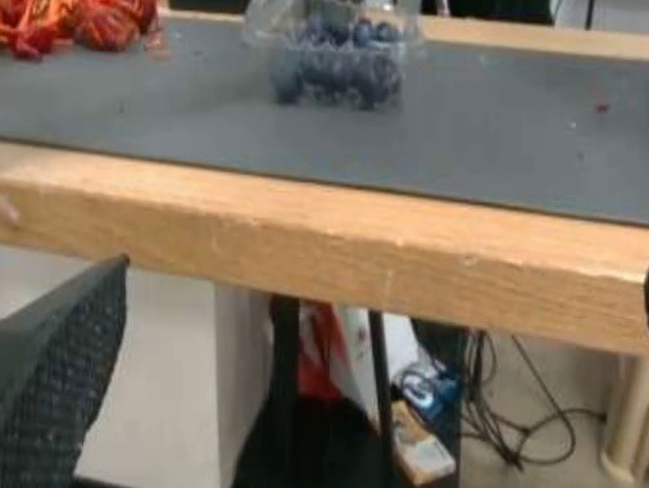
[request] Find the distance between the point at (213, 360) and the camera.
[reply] 1.087 m
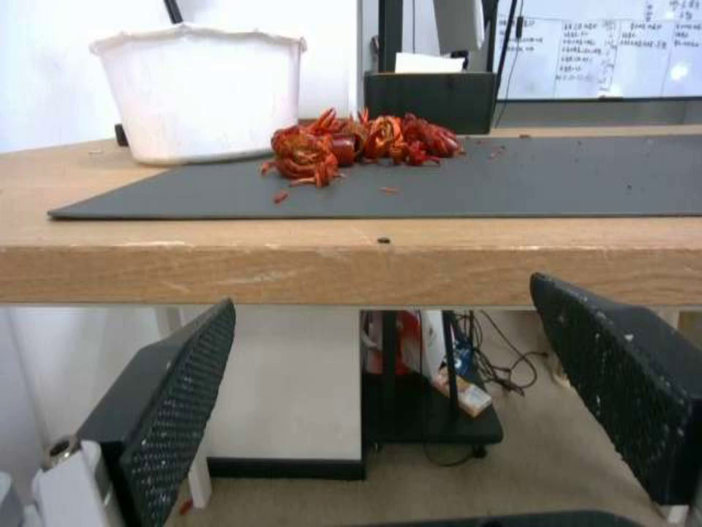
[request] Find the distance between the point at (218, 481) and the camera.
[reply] 1.049 m
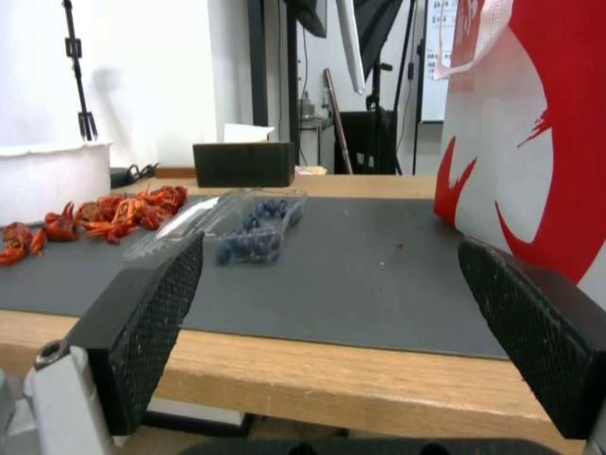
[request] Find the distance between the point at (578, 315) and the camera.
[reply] 0.076 m
